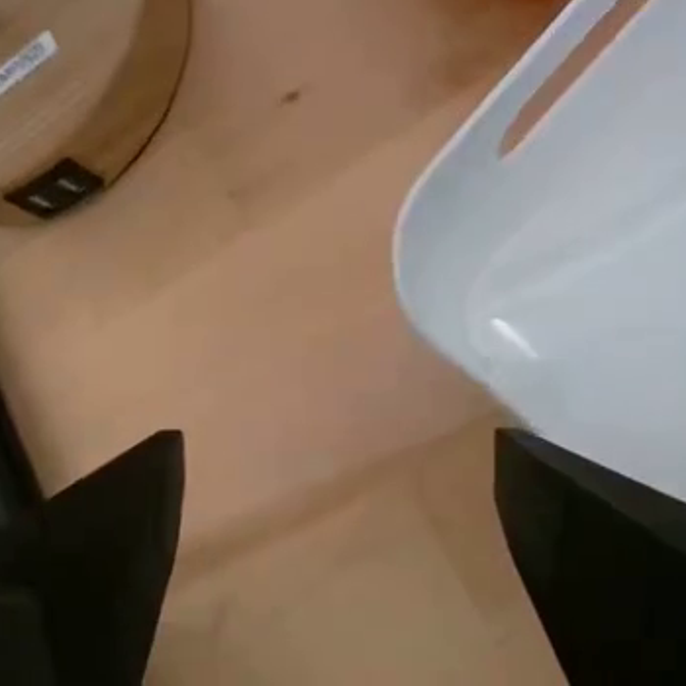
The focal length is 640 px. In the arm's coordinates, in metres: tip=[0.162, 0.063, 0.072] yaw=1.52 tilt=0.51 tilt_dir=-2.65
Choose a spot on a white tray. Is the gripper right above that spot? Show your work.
White tray: pixel (647, 263)
Spot straight below the gripper: (391, 426)
Offset right in the image ≈ 0.070 m
Offset up in the image ≈ 0.045 m
Image right, in the arm's axes = (cos(yaw), sin(yaw)) = (cos(1.52), sin(1.52)) = (0.051, 0.999)
Image up, in the arm's axes = (-sin(yaw), cos(yaw)) = (-0.999, 0.051)
Move = offset right × image right + offset up × image up = 0.070 × (0.051, 0.999) + 0.045 × (-0.999, 0.051) = (-0.041, 0.072) m
Goal = tip + move = (0.162, 0.063) + (-0.041, 0.072) = (0.121, 0.135) m
Length of the move = √((-0.041)² + 0.072²) = 0.083 m
Lined up (within 0.02 m)? 0.083 ≥ 0.02, so no
